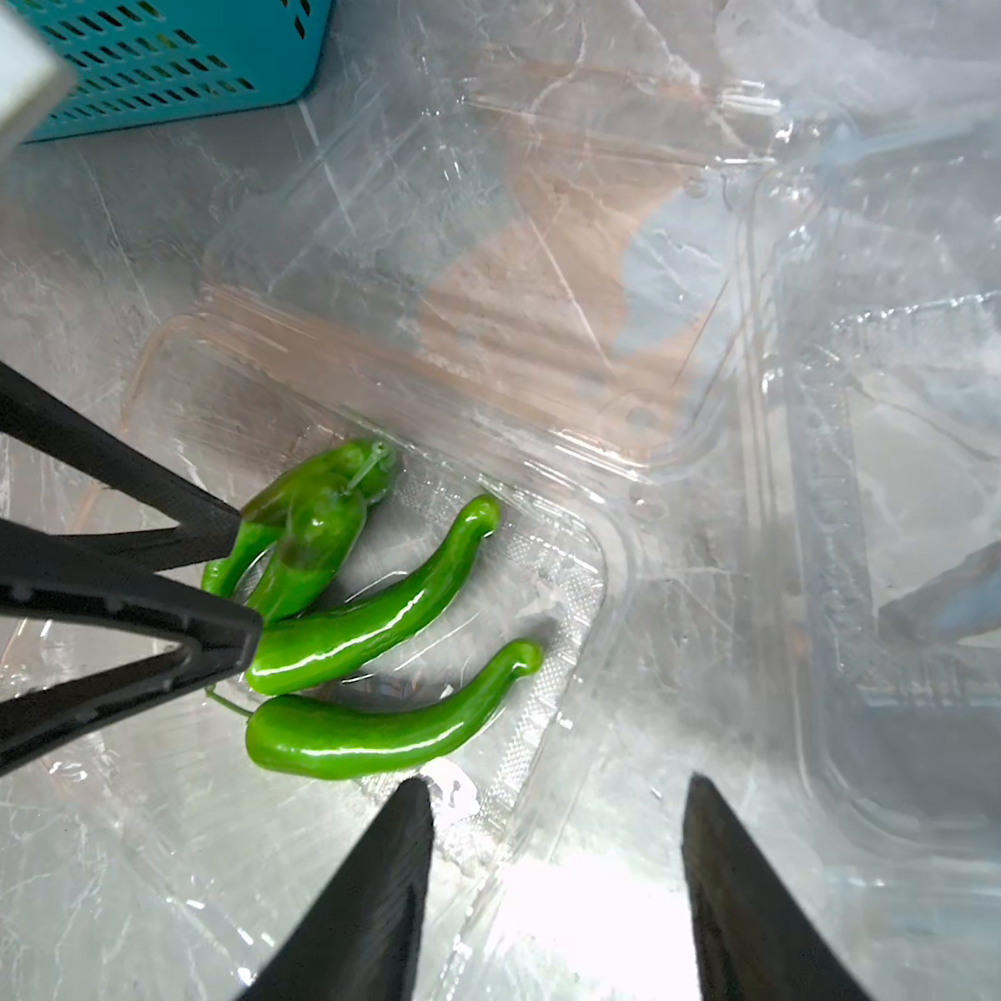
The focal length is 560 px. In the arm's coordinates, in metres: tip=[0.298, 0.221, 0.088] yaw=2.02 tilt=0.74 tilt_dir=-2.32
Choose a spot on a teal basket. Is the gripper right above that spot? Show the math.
Teal basket: at (167, 60)
Going straight down, the gripper lands at: (639, 729)
Offset right in the picture ≈ -0.184 m
Offset up in the picture ≈ 0.240 m
Picture right, in the arm's axes = (cos(yaw), sin(yaw)) = (cos(2.02), sin(2.02)) = (-0.434, 0.901)
Picture up, in the arm's axes = (-sin(yaw), cos(yaw)) = (-0.901, -0.434)
Move = offset right × picture right + offset up × picture up = -0.184 × (-0.434, 0.901) + 0.240 × (-0.901, -0.434) = (-0.136, -0.270) m
Goal = tip + move = (0.298, 0.221) + (-0.136, -0.270) = (0.162, -0.049) m
Distance to move = √((-0.136)² + (-0.270)²) = 0.302 m
Lined up (within 0.02 m)? 0.302 ≥ 0.02, so no
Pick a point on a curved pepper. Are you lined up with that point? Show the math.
Curved pepper: at (312, 738)
Going straight down, the gripper lands at: (639, 729)
Offset right in the picture ≈ -0.103 m
Offset up in the picture ≈ -0.006 m
Picture right, in the arm's axes = (cos(yaw), sin(yaw)) = (cos(2.02), sin(2.02)) = (-0.434, 0.901)
Picture up, in the arm's axes = (-sin(yaw), cos(yaw)) = (-0.901, -0.434)
Move = offset right × picture right + offset up × picture up = -0.103 × (-0.434, 0.901) + (-0.006) × (-0.901, -0.434) = (0.050, -0.090) m
Goal = tip + move = (0.298, 0.221) + (0.050, -0.090) = (0.348, 0.131) m
Distance to move = √(0.050² + (-0.090)²) = 0.103 m
Lined up (within 0.02 m)? 0.103 ≥ 0.02, so no
